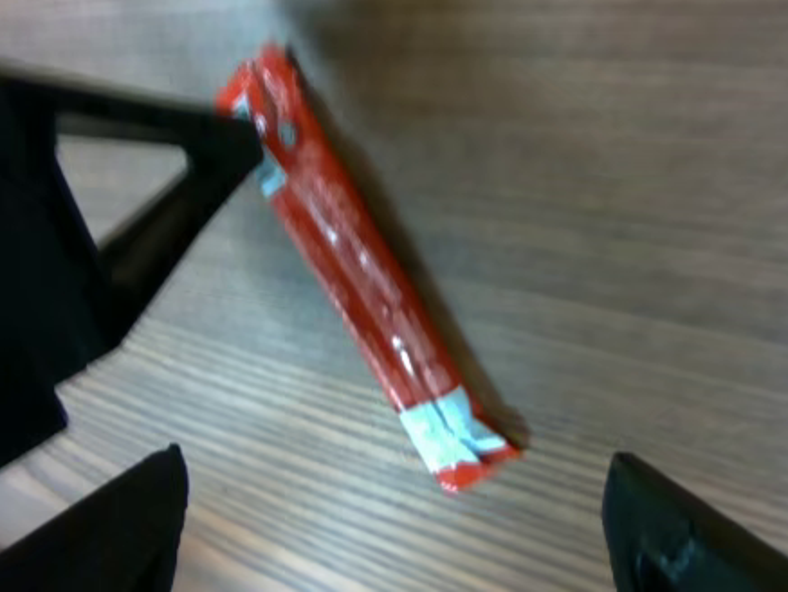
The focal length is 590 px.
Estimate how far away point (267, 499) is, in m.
0.250
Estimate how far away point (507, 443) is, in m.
0.186
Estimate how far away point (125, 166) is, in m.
0.231
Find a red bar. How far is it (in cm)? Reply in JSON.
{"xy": [361, 295], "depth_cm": 18.8}
